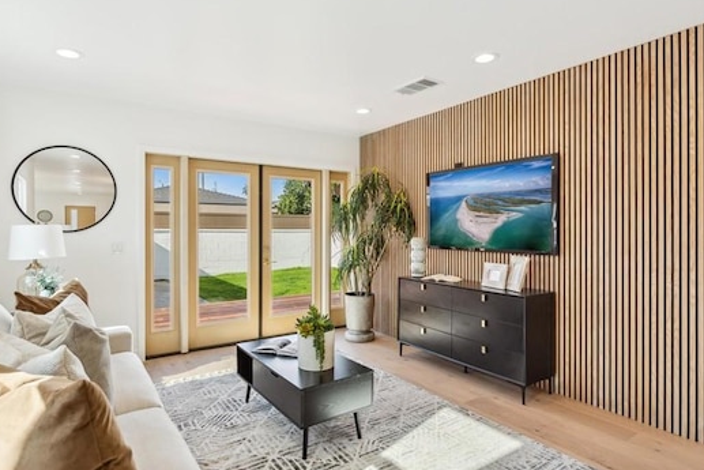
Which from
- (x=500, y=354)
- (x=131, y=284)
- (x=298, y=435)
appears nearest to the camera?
(x=298, y=435)

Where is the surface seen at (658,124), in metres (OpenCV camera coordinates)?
(1.99, -0.71, 2.77)

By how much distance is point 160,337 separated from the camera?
14.3 feet

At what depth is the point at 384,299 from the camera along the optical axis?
523cm

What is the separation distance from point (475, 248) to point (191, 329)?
121 inches

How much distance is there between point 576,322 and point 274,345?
7.47 feet

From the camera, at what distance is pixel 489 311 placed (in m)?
3.40

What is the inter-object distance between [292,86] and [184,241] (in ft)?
6.54

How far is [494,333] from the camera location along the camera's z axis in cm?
335

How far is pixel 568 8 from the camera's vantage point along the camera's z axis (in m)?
2.38

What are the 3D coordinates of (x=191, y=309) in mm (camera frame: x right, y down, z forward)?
(-1725, 805, 4548)

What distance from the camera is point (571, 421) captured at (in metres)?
2.88

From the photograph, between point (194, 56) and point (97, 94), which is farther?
point (97, 94)

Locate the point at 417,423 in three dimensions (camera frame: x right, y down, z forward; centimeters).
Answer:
(44, 126, 284)

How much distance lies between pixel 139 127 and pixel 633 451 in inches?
186

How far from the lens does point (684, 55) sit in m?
2.64

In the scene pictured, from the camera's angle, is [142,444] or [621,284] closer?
[142,444]

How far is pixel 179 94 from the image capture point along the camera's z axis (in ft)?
12.7

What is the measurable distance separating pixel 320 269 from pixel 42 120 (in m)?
3.20

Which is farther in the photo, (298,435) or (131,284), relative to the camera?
(131,284)

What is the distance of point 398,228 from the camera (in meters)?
4.79

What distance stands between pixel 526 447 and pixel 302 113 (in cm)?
356

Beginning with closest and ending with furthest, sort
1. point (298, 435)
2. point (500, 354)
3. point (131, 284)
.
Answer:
point (298, 435)
point (500, 354)
point (131, 284)
